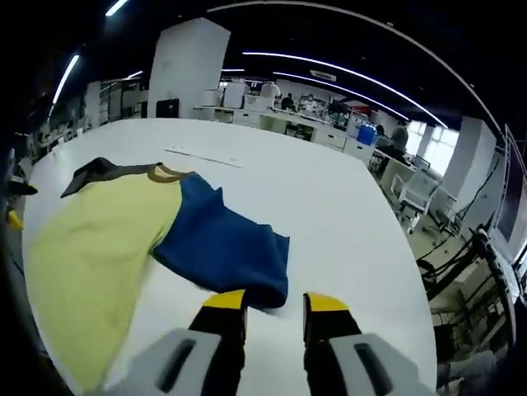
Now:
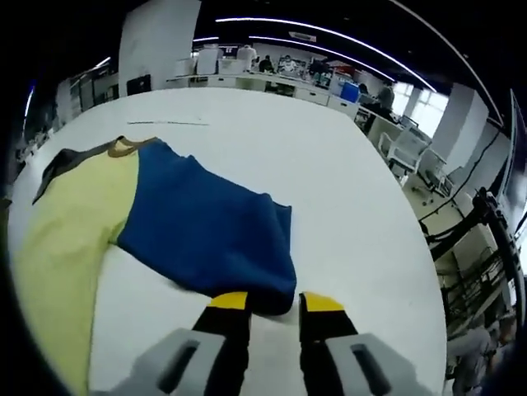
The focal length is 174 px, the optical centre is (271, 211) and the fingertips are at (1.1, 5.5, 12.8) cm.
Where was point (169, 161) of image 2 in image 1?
[204, 193]
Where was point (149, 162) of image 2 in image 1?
[189, 193]
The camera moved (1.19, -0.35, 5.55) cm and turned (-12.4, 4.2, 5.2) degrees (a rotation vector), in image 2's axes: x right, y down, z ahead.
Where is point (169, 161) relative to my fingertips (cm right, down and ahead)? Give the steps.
Match in image 1: (204, 193)
Lens distortion: too large to triangulate
Estimated depth: about 21.3 cm
Right of the camera: about -14.9 cm
Down from the camera: about -7.3 cm
Offset = (right, down, depth) - fingertips = (-14.9, -7.3, 21.3) - (1.1, 5.5, 12.8) = (-16.0, -12.8, 8.5) cm
Between the fingers? no
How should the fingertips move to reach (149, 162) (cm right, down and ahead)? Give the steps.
Match in image 1: (189, 193)
Lens distortion: too large to triangulate
Estimated depth: about 20.5 cm
Right of the camera: about -18.3 cm
Down from the camera: about -7.2 cm
Offset = (right, down, depth) - fingertips = (-18.3, -7.2, 20.5) - (1.1, 5.5, 12.8) = (-19.4, -12.7, 7.7) cm
Between the fingers? no
